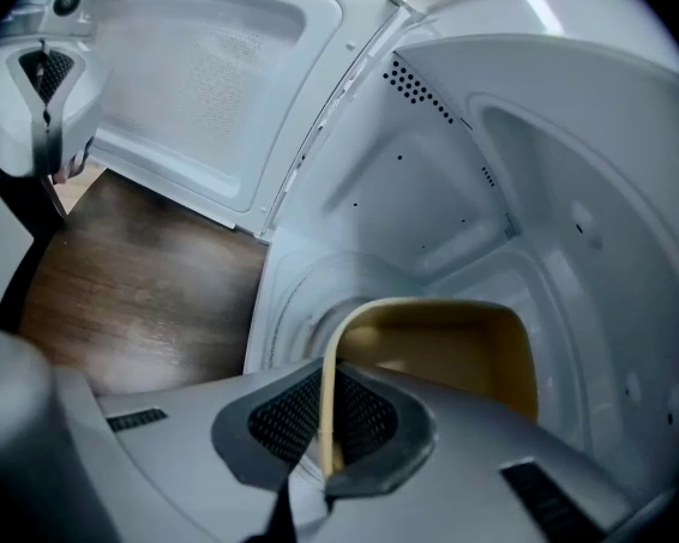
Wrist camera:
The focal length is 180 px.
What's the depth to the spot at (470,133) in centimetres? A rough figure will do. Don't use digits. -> Ten centimetres.
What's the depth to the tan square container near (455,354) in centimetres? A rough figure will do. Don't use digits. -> Thirteen centimetres.
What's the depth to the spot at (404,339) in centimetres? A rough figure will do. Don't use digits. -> Thirteen centimetres.
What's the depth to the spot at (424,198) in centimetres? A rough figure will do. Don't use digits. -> Eighteen centimetres.
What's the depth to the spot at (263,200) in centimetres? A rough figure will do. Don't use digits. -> Sixteen centimetres.
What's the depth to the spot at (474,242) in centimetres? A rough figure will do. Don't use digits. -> Twenty-three centimetres.
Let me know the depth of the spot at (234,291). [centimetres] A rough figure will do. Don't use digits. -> Seventeen centimetres.
